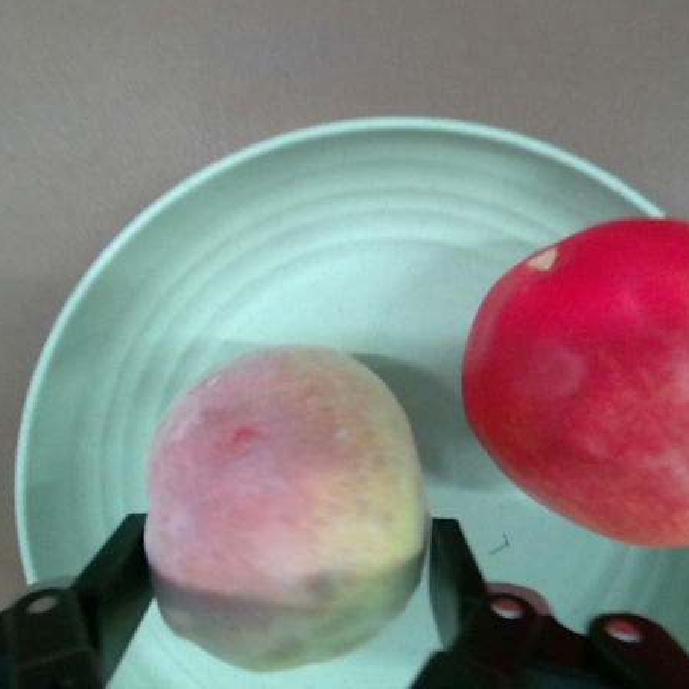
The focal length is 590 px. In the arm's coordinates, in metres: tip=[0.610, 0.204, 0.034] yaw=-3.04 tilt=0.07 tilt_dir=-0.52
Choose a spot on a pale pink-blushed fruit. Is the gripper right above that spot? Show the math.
Pale pink-blushed fruit: at (286, 507)
Where the gripper would land: (296, 540)
Gap right in the image ~ 0.004 m
Gap up in the image ~ 0.028 m
Image right, in the arm's axes = (cos(yaw), sin(yaw)) = (cos(-3.04), sin(-3.04)) = (-0.995, -0.101)
Image up, in the arm's axes = (-sin(yaw), cos(yaw)) = (0.101, -0.995)
Move = gap right * image right + gap up * image up = 0.004 * (-0.995, -0.101) + 0.028 * (0.101, -0.995) = (-0.001, -0.028) m
New position = tip + move = (0.610, 0.204) + (-0.001, -0.028) = (0.609, 0.176) m
Length of the move = sqrt((-0.001)**2 + (-0.028)**2) = 0.028 m
Lined up (within 0.02 m)? 0.028 >= 0.02, so no
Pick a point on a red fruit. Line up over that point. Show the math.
Red fruit: at (644, 385)
Where the gripper would land: (296, 540)
Gap right in the image ~ 0.073 m
Gap up in the image ~ 0.052 m
Image right, in the arm's axes = (cos(yaw), sin(yaw)) = (cos(-3.04), sin(-3.04)) = (-0.995, -0.101)
Image up, in the arm's axes = (-sin(yaw), cos(yaw)) = (0.101, -0.995)
Move = gap right * image right + gap up * image up = 0.073 * (-0.995, -0.101) + 0.052 * (0.101, -0.995) = (-0.067, -0.059) m
New position = tip + move = (0.610, 0.204) + (-0.067, -0.059) = (0.543, 0.145) m
Length of the move = sqrt((-0.067)**2 + (-0.059)**2) = 0.089 m
Lined up before moving (within 0.02 m)? 0.089 >= 0.02, so no
